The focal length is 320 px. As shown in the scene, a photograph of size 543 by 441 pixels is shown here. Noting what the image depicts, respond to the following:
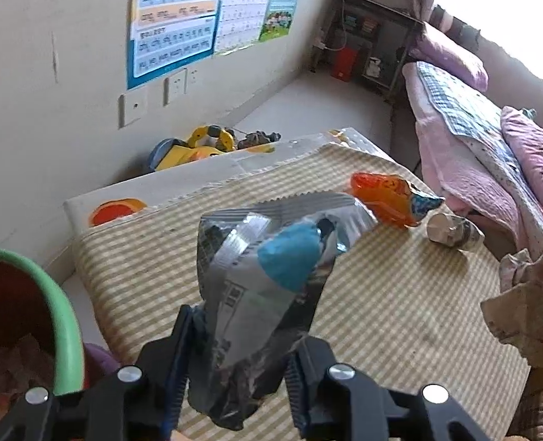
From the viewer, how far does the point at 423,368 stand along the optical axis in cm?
28.2

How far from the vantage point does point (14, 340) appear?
0.279m

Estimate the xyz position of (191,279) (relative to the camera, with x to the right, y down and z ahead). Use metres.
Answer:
(-0.075, 0.056, 0.291)

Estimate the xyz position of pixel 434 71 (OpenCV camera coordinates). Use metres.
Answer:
(0.998, -0.891, 1.569)

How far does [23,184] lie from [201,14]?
25.24 inches

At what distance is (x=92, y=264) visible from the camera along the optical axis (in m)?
0.268

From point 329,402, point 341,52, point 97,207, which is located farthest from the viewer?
point 341,52

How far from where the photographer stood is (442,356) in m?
0.298

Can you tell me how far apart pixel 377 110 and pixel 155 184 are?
6.721ft

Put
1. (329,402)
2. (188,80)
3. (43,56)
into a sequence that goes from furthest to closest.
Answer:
1. (188,80)
2. (43,56)
3. (329,402)

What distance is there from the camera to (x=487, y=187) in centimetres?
53.1

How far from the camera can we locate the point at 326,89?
206.7cm

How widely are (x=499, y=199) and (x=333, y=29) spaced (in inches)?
86.24

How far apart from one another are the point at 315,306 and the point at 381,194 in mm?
367

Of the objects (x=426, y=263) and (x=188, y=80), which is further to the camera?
(x=188, y=80)

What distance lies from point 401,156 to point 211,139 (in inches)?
39.45

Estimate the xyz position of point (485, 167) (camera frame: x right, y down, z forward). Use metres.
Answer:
(0.505, -0.127, 0.612)

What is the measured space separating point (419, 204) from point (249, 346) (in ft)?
1.261

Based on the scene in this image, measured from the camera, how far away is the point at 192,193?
14.48 inches

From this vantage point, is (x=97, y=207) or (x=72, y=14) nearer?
(x=97, y=207)

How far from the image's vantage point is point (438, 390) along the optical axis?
0.067m

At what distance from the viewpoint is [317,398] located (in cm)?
7.3

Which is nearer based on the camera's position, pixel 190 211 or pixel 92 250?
pixel 92 250
